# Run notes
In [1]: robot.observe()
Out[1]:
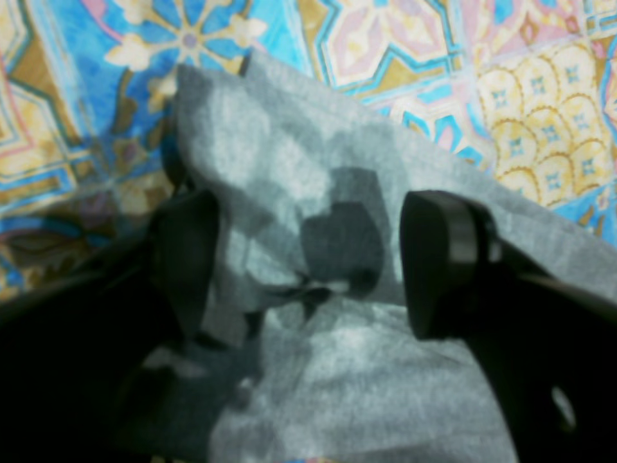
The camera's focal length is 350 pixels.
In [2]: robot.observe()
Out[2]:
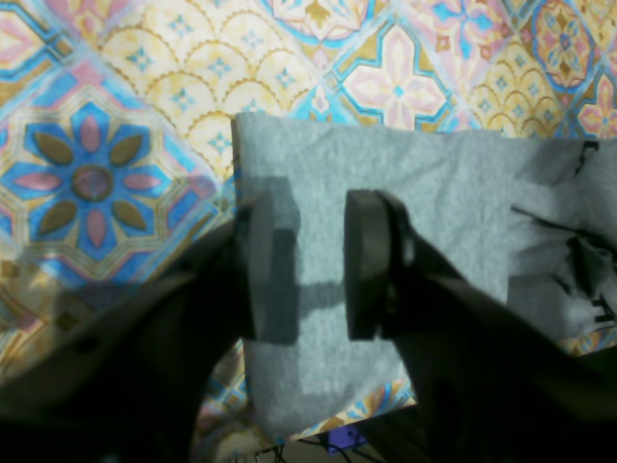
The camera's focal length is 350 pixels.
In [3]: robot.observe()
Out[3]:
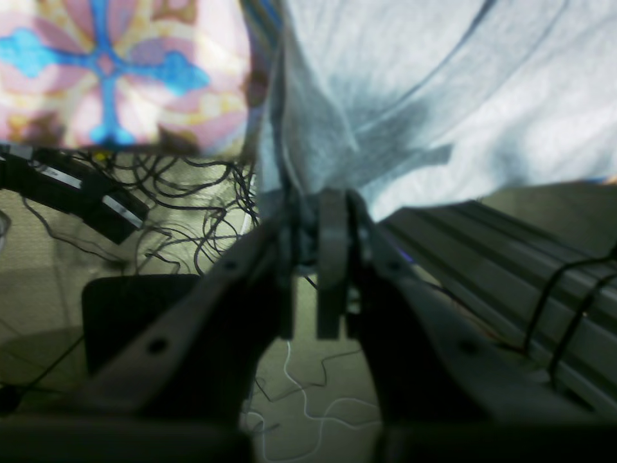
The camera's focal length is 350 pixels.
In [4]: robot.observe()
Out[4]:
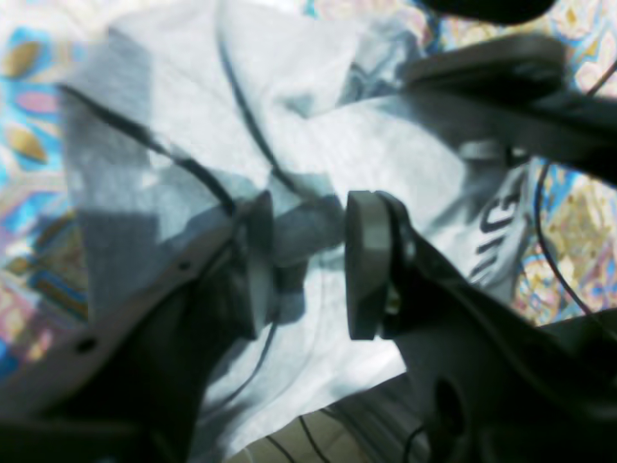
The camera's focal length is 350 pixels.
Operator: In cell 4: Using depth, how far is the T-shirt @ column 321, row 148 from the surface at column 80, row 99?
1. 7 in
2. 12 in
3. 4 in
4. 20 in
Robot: 3.
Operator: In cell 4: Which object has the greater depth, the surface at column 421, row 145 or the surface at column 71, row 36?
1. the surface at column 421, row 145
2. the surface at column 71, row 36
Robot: 1.
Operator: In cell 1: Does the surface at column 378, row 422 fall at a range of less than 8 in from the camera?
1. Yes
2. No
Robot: 1.
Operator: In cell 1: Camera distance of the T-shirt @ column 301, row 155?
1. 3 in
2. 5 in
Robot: 2.
